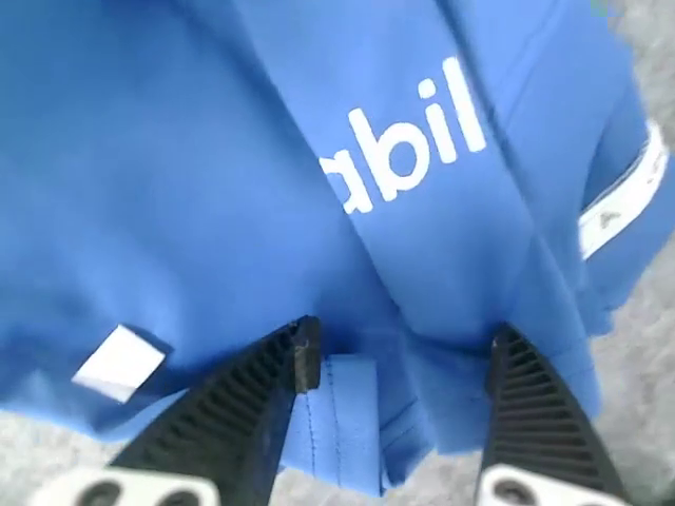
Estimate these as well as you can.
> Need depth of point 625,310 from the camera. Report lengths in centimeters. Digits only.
15.0
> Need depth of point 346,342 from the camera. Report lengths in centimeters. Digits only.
14.1
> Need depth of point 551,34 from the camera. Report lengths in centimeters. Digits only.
11.1
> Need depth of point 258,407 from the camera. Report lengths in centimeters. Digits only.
9.7
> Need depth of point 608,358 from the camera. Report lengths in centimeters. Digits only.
15.9
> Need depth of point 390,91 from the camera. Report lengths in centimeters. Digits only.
11.7
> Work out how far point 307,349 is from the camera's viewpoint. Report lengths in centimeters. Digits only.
11.8
